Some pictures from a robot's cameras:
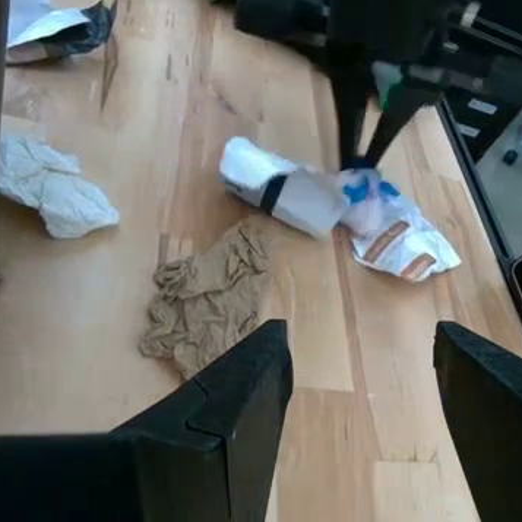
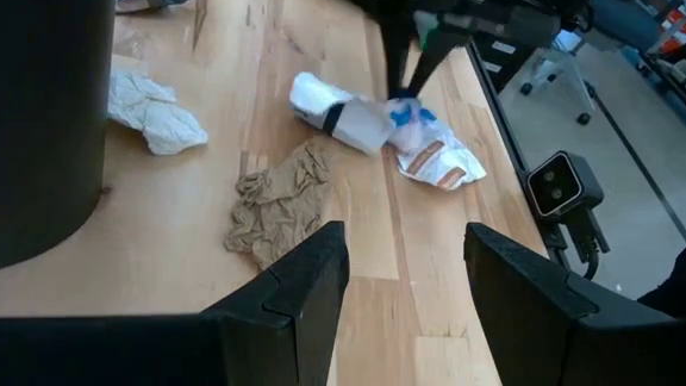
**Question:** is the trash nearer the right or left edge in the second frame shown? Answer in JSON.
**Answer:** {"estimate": "left"}

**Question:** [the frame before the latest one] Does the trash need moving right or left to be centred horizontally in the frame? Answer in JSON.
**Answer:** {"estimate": "right"}

